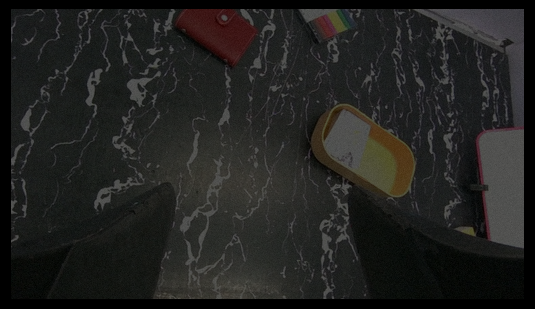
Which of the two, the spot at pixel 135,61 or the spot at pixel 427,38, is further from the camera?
The spot at pixel 427,38
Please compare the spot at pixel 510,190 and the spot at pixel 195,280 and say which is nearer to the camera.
The spot at pixel 195,280
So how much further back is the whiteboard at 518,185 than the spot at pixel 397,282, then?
47.7 cm
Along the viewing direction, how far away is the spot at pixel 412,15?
65.1 cm
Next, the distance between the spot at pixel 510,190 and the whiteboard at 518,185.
1.5 cm
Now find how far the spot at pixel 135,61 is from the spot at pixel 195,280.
30.6 cm
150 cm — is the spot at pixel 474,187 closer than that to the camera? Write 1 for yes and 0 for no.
1
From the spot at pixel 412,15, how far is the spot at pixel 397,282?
71.8 cm
